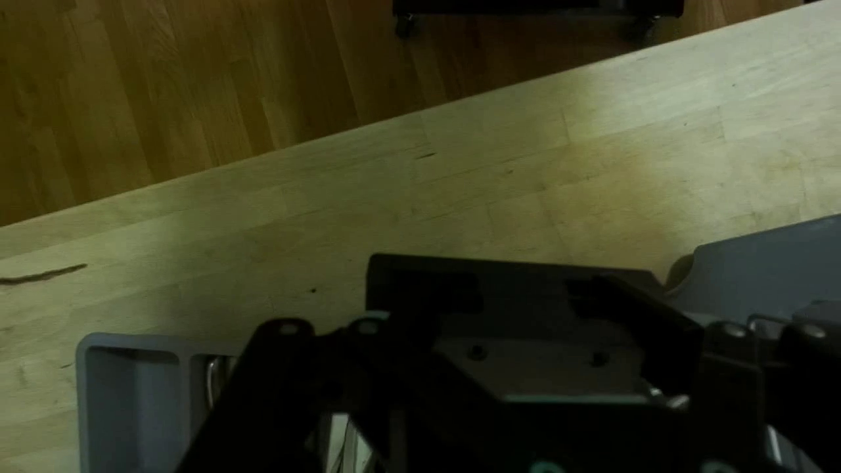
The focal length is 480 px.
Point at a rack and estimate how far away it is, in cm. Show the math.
Position in the image: (776, 269)
Endpoints: (750, 234), (768, 315)
Size in the image = √((768 - 750)² + (315 - 234)²) = 83 px
Real size ≈ 4.7 cm
Distance from the camera = focal length × real size / size in the image = 480 × 4.7 / 83 = 27.2 cm
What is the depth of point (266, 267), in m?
0.324
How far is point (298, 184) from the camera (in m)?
0.316
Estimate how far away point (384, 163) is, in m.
0.310
